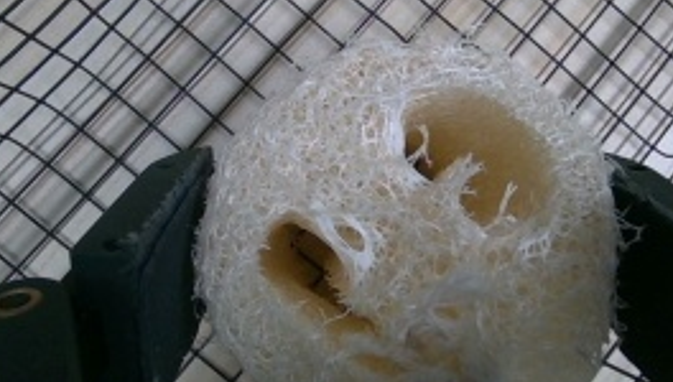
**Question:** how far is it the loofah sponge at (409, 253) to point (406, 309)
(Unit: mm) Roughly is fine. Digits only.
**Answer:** 7

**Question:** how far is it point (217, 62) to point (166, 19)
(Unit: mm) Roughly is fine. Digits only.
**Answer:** 19

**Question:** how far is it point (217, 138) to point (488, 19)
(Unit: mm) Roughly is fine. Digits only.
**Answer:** 88

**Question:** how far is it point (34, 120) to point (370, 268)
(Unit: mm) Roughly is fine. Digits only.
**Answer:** 122

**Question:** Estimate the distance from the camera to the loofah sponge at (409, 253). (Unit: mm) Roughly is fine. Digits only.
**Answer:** 72

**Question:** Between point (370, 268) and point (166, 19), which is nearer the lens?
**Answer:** point (370, 268)

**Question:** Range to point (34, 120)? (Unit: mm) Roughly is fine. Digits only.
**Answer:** 152

